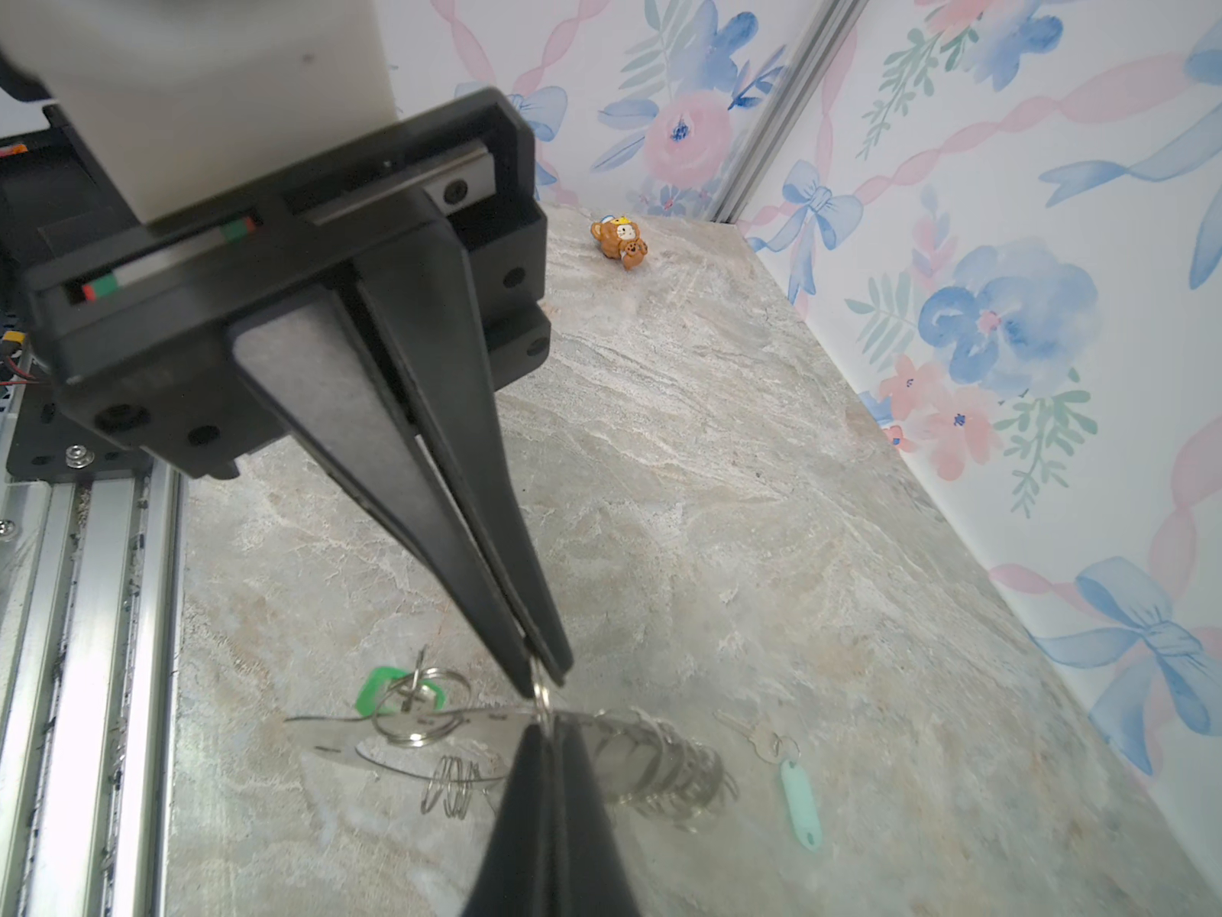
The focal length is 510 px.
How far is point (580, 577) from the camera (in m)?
0.392
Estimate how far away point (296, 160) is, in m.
0.106
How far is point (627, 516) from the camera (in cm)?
43.7
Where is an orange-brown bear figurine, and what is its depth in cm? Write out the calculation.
Position in the image: (616, 231)
Endpoints: (606, 217), (636, 265)
Size in the image = sqrt((636 - 606)**2 + (265 - 217)**2) = 57 px
Actual size ~ 6.5 cm
Depth = focal length * actual size / size in the image = 510 * 6.5 / 57 = 58.2 cm
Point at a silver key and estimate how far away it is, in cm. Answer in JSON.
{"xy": [759, 733], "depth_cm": 36.8}
